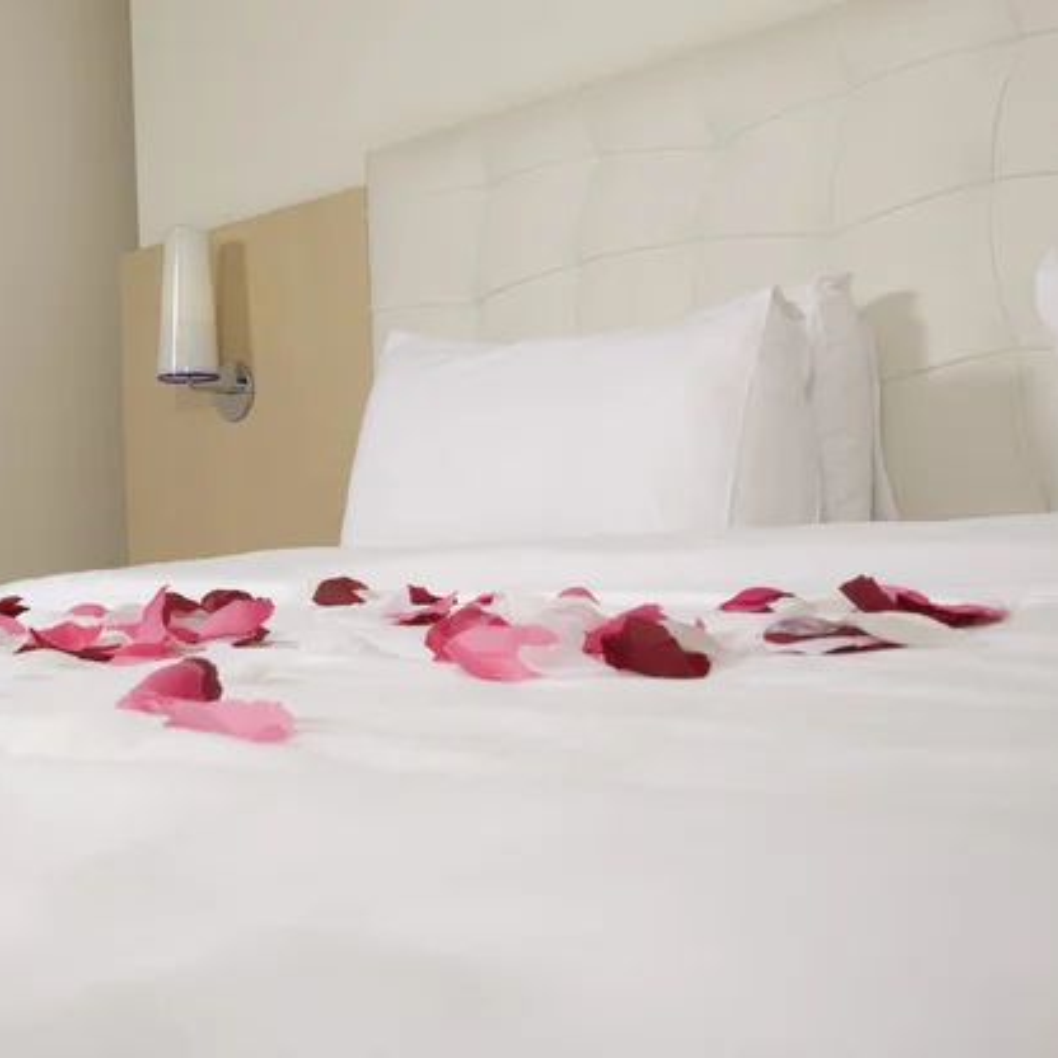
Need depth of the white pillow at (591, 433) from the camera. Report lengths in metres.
2.49 meters

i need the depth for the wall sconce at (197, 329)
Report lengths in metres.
3.46 meters

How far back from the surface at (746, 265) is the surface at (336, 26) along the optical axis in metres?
0.72 meters

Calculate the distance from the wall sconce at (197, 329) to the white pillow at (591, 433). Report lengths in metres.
1.15 meters

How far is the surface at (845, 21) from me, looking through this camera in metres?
2.72 meters

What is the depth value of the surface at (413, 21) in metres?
3.38 meters

